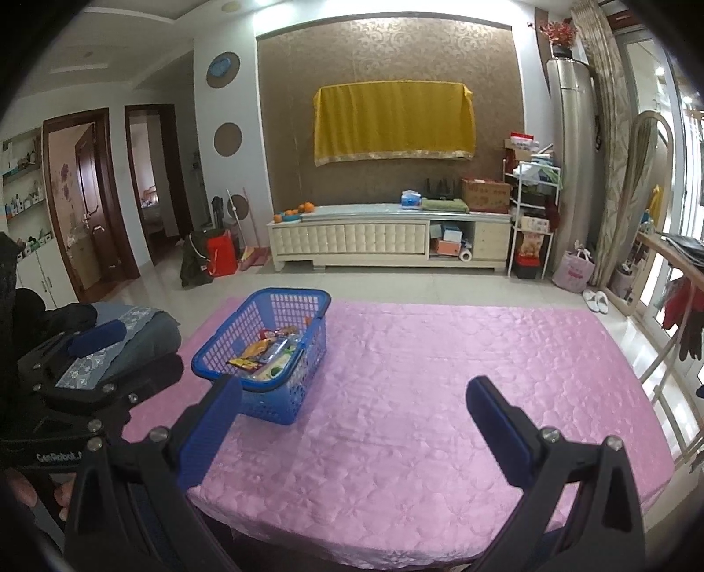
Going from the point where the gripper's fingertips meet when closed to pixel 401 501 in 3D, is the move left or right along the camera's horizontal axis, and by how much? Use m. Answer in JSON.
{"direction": "right", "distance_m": 0.060}

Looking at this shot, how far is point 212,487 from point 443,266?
176.7 cm

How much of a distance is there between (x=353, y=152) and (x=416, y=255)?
0.834 m

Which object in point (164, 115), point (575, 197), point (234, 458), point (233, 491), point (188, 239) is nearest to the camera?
point (233, 491)

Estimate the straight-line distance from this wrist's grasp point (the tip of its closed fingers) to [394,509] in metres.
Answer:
0.273

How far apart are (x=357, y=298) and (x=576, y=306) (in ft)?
4.583

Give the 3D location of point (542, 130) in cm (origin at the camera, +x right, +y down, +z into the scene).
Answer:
(137.1, -121.5, 130.5)

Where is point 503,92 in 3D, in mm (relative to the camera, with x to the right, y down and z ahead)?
(1057, -1456, 1263)

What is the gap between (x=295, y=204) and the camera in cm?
201.1

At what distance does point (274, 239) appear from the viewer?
5.920 ft

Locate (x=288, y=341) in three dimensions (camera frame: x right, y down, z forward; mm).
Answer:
(-126, 84, 503)

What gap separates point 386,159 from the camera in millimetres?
1707

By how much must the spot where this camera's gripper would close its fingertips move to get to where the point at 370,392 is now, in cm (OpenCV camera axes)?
(2.7, 12.7, 31.6)

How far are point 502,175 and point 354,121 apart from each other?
1.123 m

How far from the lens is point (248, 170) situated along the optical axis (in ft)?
6.070

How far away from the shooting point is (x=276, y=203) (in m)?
2.024

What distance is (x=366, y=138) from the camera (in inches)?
62.65

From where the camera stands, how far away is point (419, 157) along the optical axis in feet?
5.269

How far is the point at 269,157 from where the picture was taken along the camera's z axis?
182.9 cm

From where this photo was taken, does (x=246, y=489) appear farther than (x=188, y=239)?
No

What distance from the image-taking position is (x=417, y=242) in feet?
5.497

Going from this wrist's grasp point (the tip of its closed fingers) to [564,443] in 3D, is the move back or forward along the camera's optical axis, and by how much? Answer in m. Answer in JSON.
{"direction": "back", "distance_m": 0.072}

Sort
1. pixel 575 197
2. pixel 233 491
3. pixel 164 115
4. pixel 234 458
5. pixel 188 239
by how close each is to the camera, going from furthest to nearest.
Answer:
pixel 164 115
pixel 188 239
pixel 575 197
pixel 234 458
pixel 233 491

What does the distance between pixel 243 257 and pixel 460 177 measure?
1.766 meters

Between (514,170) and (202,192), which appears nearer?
(514,170)

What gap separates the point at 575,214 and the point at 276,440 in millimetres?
1991

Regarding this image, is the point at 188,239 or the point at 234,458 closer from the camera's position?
the point at 234,458
